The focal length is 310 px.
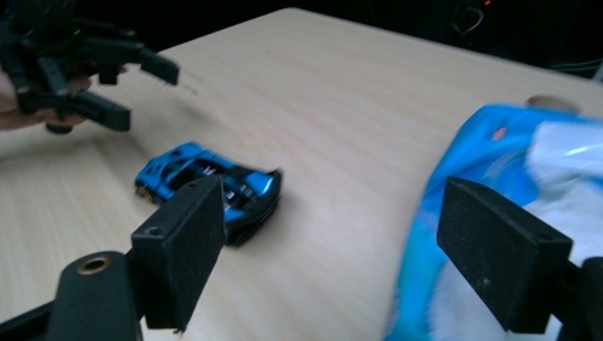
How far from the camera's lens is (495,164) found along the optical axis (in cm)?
19.1

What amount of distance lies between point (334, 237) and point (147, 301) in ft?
0.601

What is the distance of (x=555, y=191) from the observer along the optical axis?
16.7 cm

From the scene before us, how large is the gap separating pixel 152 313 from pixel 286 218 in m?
0.190

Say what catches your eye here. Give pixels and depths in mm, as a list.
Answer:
- pack [505,155]: 193 mm

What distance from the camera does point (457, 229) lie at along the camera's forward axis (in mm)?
89

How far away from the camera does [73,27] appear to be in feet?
0.915

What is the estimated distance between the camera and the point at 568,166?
172 millimetres

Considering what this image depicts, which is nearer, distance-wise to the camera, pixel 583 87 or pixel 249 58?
pixel 583 87

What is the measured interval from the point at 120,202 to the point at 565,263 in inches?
12.34

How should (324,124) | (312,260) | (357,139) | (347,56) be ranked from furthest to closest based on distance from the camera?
1. (347,56)
2. (324,124)
3. (357,139)
4. (312,260)

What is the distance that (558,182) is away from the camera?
6.65 inches

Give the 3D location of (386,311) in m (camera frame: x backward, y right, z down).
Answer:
(-0.194, 0.053, 0.089)

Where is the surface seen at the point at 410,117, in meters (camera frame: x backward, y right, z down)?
(-0.346, 0.122, -0.060)

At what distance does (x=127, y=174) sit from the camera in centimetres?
31.3

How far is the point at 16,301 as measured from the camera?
0.717 feet

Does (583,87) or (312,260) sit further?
(583,87)

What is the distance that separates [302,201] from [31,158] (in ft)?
1.041
